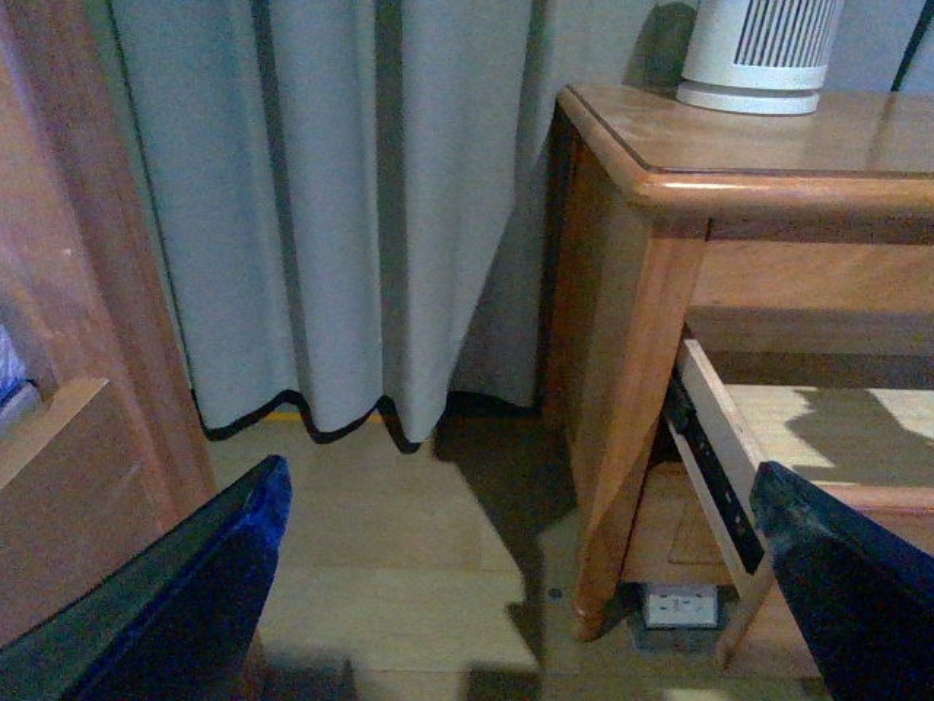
- fingertips to the drawer near 861,441: 39.4 centimeters
